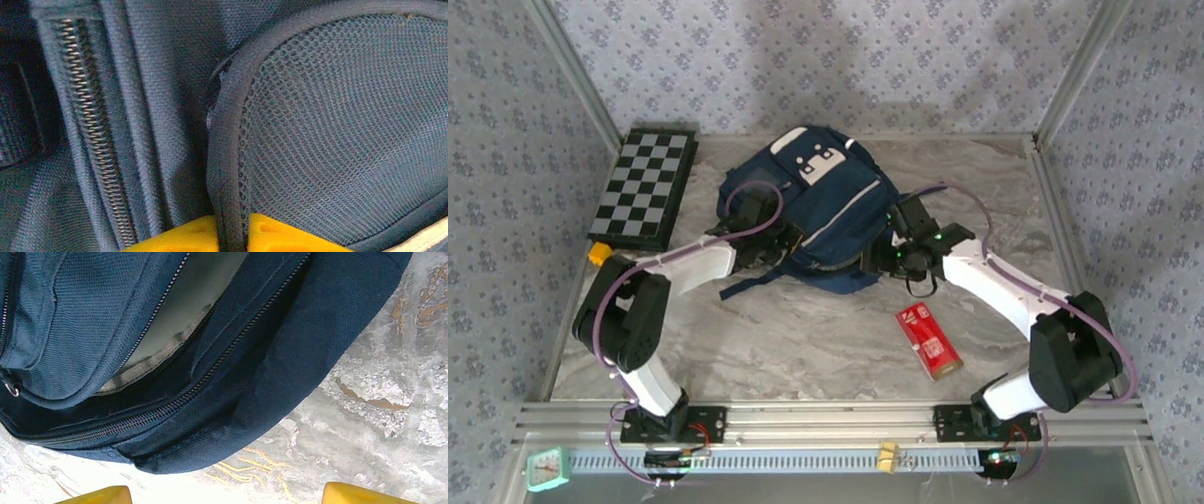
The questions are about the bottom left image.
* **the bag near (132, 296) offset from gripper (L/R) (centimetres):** left: 3.4
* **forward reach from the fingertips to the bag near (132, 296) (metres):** 0.042
